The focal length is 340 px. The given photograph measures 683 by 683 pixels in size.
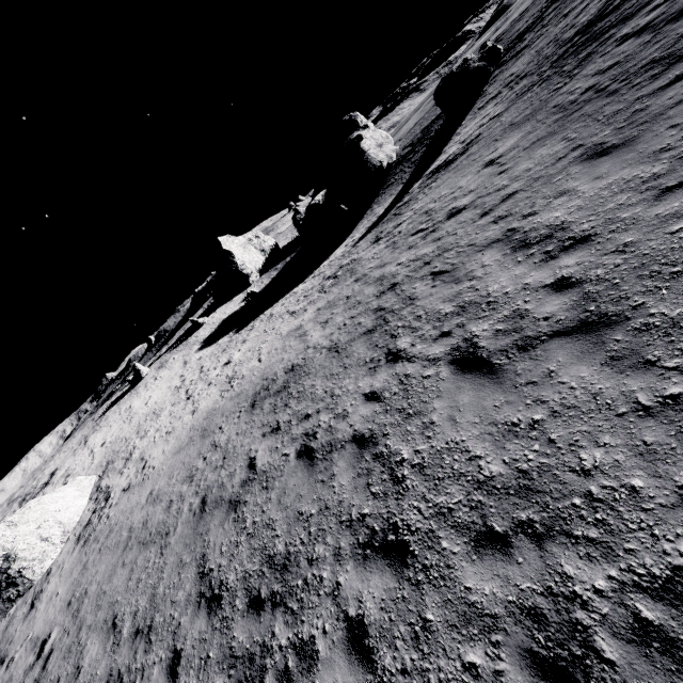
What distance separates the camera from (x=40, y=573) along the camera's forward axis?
1371 cm

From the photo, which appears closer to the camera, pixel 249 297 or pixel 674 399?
pixel 674 399

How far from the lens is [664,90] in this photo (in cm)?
719

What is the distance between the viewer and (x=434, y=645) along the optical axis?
346 cm

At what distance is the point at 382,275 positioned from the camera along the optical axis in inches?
520

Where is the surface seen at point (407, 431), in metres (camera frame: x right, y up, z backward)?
(1.13, -1.55, -5.87)

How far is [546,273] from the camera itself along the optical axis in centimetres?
605

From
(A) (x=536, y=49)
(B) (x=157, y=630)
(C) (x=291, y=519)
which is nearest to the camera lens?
(C) (x=291, y=519)

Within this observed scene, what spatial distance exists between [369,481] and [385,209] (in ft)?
89.9

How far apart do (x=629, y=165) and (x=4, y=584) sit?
23.4m

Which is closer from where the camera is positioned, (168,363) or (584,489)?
(584,489)

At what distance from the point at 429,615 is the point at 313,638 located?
1800mm

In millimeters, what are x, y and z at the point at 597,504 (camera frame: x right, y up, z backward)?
(2469, -1572, -3299)

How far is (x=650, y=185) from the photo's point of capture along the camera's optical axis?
5633mm

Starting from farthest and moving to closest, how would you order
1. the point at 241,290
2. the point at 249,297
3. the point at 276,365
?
the point at 241,290, the point at 249,297, the point at 276,365

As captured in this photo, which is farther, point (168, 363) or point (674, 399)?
point (168, 363)

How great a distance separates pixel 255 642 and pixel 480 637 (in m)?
3.58

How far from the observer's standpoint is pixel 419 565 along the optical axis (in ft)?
13.5

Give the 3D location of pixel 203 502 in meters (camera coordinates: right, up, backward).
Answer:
(-3.89, -4.52, -9.60)

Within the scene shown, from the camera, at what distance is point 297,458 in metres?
7.80

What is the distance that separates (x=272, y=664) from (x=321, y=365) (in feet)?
23.6

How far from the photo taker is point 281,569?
5.74 metres

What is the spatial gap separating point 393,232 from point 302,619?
1698 centimetres
